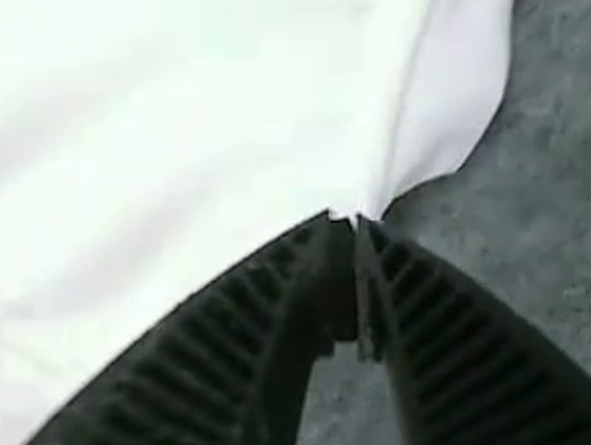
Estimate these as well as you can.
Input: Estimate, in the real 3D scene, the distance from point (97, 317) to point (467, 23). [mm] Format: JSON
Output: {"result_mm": 84}
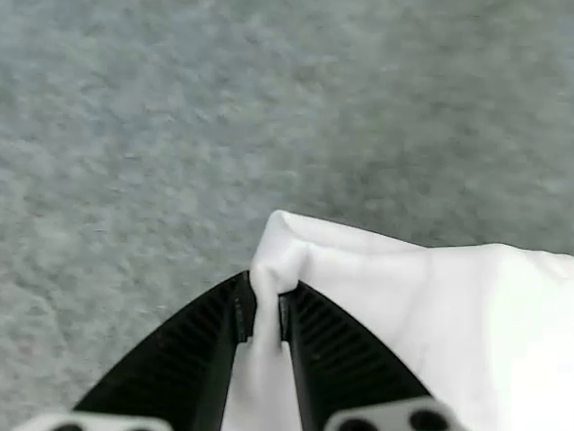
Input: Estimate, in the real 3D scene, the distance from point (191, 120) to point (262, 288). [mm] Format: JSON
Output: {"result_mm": 90}
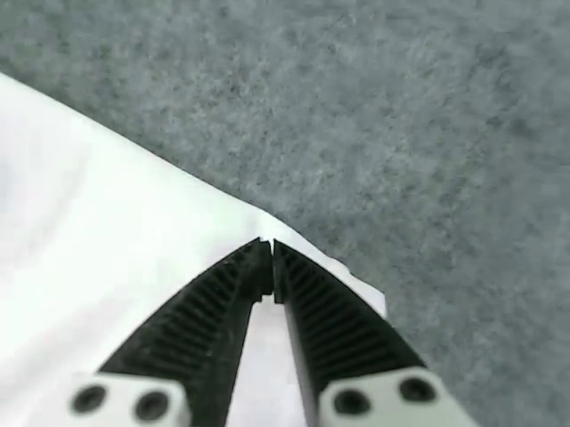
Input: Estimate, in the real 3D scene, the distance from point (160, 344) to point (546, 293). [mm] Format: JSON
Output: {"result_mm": 175}
